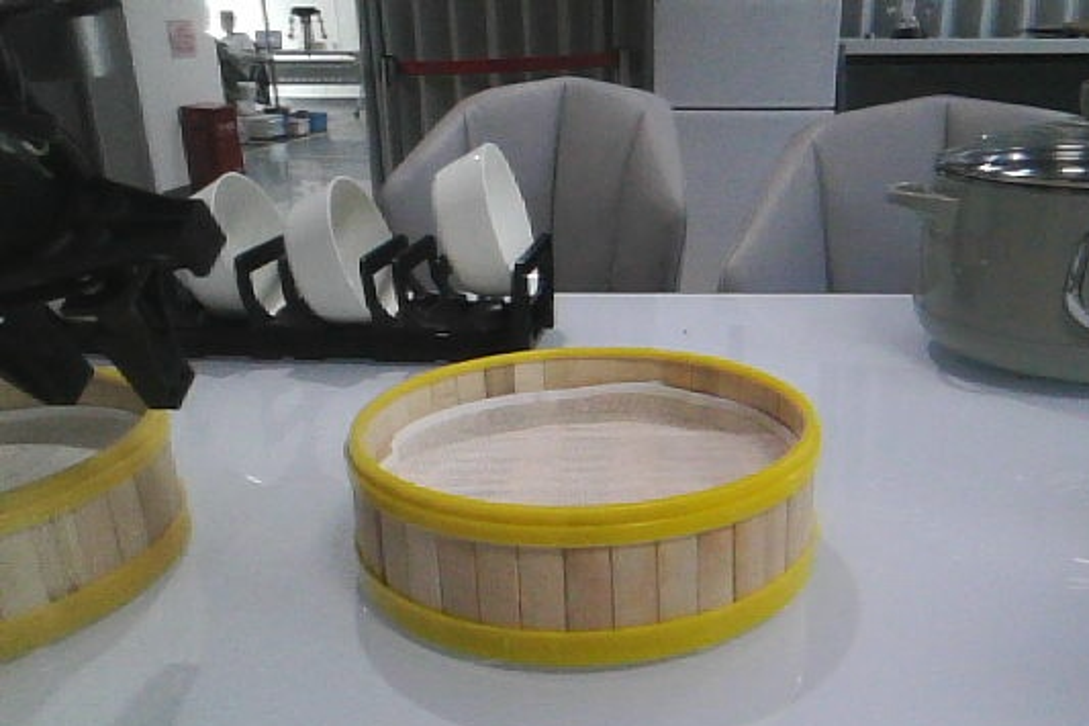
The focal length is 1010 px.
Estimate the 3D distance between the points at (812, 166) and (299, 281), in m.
0.589
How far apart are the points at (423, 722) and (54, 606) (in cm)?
17.0
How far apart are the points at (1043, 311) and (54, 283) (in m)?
0.564
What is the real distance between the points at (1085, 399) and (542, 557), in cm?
47.1
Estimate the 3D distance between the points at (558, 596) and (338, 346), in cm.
45.7
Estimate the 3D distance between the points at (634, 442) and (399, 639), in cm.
17.8
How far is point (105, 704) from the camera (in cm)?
38.5
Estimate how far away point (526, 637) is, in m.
0.395
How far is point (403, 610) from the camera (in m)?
0.418
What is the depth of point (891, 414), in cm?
67.1
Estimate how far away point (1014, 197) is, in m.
0.662
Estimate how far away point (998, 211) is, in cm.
67.2
